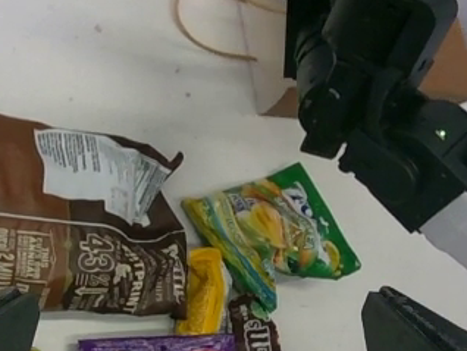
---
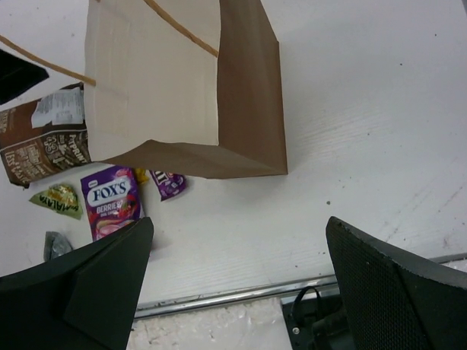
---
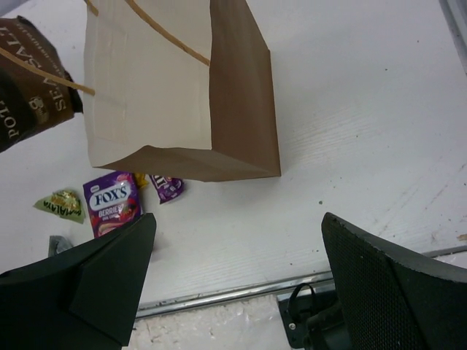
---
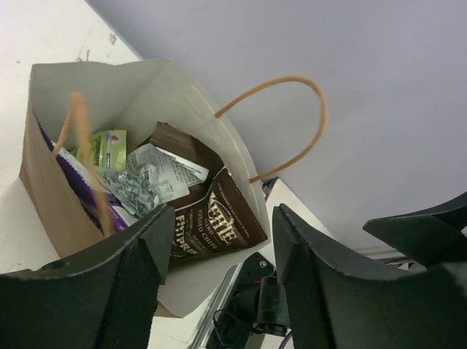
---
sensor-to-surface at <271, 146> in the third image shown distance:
40.5 cm
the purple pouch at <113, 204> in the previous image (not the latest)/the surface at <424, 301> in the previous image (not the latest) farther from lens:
the purple pouch at <113, 204> in the previous image (not the latest)
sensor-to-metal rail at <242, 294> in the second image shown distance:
46.1 cm
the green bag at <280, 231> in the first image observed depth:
54.7 cm
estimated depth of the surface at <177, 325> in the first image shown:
50.1 cm
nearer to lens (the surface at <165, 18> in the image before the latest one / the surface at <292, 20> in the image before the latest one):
the surface at <165, 18> in the image before the latest one
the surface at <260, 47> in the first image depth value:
67.3 cm
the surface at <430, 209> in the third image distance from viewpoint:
39.2 cm
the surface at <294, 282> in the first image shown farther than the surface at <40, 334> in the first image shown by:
17.1 cm
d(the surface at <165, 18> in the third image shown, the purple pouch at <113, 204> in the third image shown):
37.7 cm
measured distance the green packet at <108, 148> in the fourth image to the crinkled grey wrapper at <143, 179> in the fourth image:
6.8 cm
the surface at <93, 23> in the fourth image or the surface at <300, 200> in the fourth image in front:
the surface at <93, 23> in the fourth image
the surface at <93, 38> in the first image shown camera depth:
55.1 cm
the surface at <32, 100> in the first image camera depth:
49.6 cm
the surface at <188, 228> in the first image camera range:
54.8 cm
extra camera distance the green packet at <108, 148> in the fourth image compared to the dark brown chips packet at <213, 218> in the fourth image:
5.5 cm
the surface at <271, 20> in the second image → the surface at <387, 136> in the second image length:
25.2 cm
